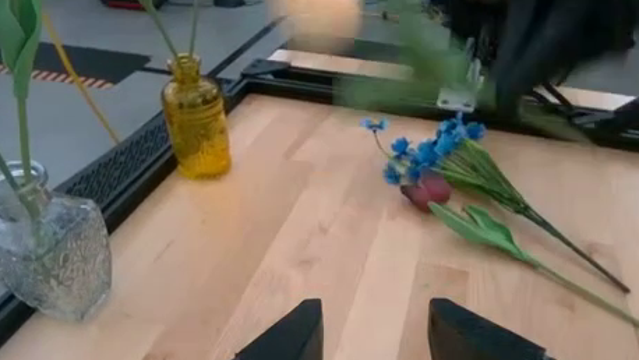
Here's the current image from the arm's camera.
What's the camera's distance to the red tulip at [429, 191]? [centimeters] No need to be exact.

The depth is 48 centimeters.

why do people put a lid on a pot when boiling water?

it traps the heat so the water boils faster.

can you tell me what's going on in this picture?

a gripper is over a wooden table with some flowers lying on it and vases holding stems off to the left, while something blurry passes by up top.

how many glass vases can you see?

there are two glass vases.

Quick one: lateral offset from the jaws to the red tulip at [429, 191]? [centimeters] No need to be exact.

9 centimeters right to line up with the red tulip at [429, 191].

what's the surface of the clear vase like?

it has a bumpy, textured pattern all over the glass.

